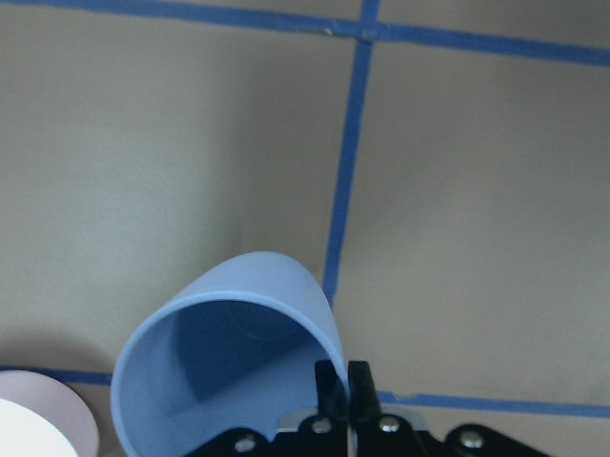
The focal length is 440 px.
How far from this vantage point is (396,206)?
27.5 centimetres

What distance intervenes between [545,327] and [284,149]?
0.689ft

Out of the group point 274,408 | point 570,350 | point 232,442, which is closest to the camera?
point 232,442

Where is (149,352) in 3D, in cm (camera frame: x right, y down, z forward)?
(-6.4, 4.9, 17.8)

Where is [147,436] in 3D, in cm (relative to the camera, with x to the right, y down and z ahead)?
(-6.0, 7.7, 16.4)

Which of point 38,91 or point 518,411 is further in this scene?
point 518,411

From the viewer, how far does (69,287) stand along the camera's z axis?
283 millimetres

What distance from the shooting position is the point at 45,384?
0.276m

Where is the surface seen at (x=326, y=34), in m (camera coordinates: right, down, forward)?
(0.011, -0.111, 0.251)

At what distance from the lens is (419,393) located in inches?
12.06

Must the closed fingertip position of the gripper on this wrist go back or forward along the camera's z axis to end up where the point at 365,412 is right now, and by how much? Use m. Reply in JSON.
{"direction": "back", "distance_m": 0.038}

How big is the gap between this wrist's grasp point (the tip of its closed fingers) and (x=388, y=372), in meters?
0.154

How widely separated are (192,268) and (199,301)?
138mm

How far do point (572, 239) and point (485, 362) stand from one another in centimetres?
9.9

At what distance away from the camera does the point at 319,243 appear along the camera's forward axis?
0.918 feet

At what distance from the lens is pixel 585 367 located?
11.97 inches

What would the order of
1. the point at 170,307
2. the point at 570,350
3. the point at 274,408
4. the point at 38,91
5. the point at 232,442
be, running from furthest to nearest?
the point at 570,350
the point at 38,91
the point at 274,408
the point at 170,307
the point at 232,442

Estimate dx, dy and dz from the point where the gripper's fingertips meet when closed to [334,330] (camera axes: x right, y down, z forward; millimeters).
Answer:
(-2, -16, 20)

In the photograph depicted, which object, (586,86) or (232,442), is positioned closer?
(232,442)

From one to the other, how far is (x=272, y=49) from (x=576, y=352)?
0.281 m

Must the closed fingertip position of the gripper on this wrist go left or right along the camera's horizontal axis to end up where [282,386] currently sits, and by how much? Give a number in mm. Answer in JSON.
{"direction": "left", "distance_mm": 25}

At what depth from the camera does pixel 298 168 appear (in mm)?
268

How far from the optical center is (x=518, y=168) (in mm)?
271

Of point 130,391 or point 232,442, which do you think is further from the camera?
point 130,391

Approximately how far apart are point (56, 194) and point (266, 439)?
22.7 cm

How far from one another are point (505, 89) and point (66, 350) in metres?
0.323

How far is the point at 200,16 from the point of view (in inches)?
9.74
